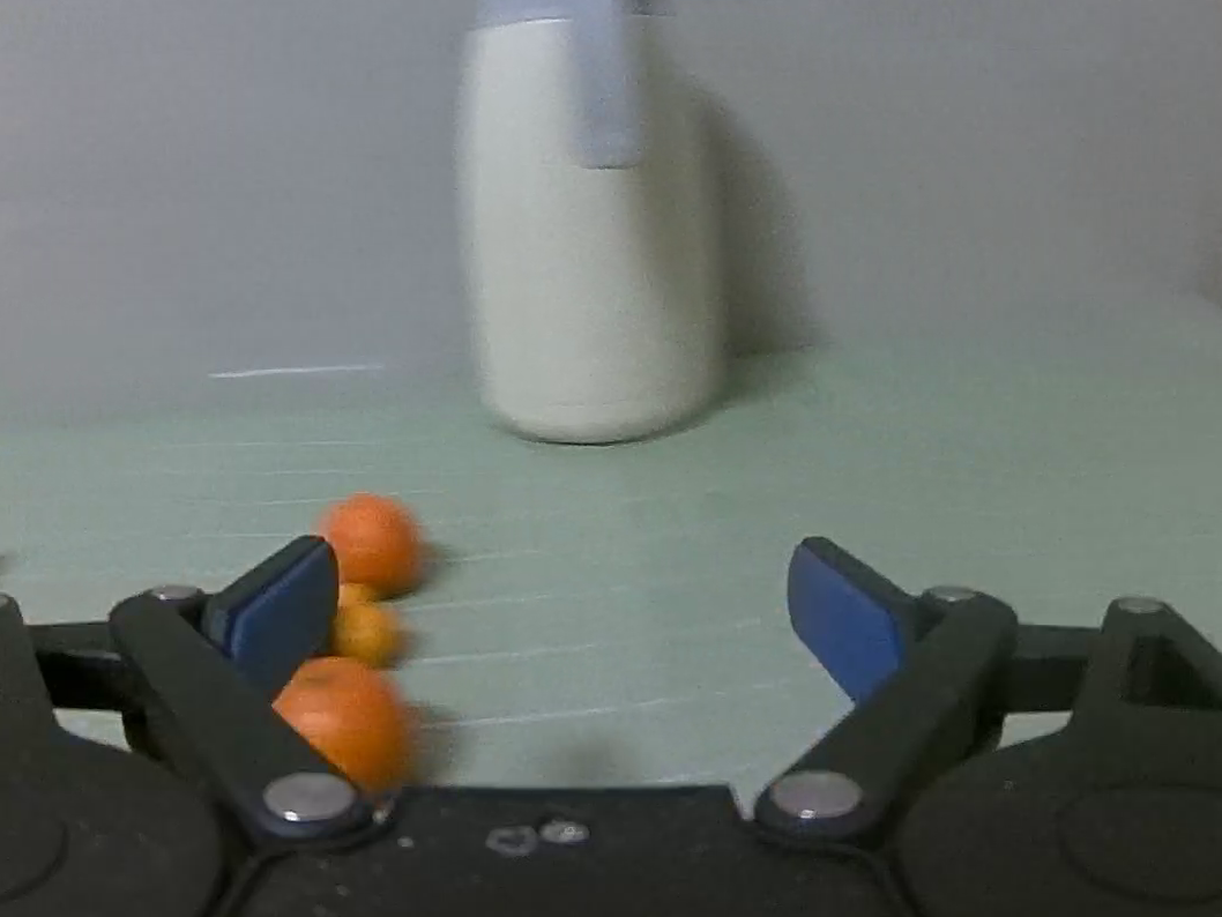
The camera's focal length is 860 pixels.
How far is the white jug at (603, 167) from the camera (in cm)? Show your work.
Actual size ≈ 12.9 cm
Edge pixels: (459, 180), (708, 158)
Size in pixels = sqrt((708 - 459)^2 + (180 - 158)^2) = 250 px
Depth = focal length * actual size / size in pixels = 860 * 12.9 / 250 = 44.4 cm
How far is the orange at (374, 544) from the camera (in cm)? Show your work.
Actual size ≈ 4.0 cm
Edge pixels: (352, 496), (397, 592)
Size in pixels = sqrt((397 - 352)^2 + (592 - 496)^2) = 106 px
Depth = focal length * actual size / size in pixels = 860 * 4.0 / 106 = 32.5 cm
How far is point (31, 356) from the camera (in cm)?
55.1
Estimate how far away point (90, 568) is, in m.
0.341
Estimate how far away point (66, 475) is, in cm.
44.3
